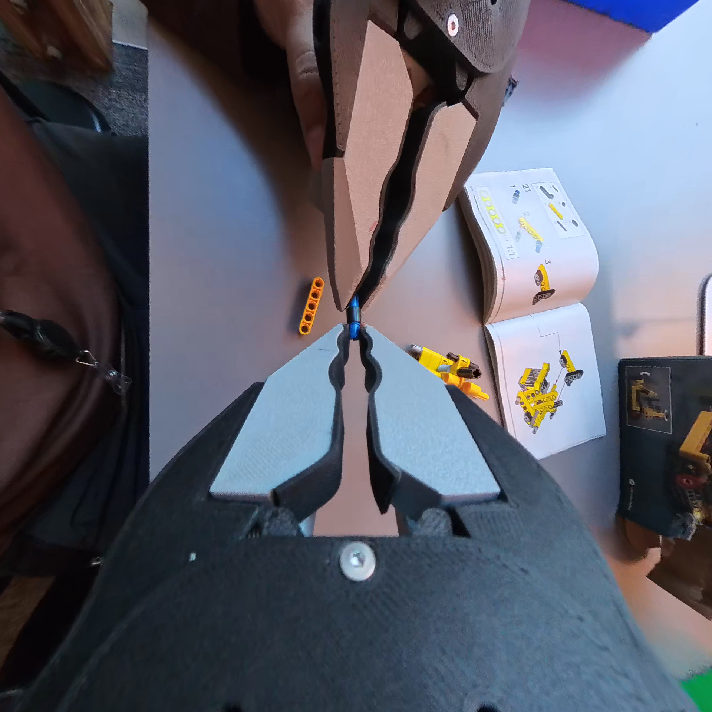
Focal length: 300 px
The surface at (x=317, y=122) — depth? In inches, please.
5.1
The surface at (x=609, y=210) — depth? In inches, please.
10.8
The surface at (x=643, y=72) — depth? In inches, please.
11.4
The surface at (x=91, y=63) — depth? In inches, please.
30.8
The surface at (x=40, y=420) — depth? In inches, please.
8.3
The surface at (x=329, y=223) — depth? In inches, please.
5.1
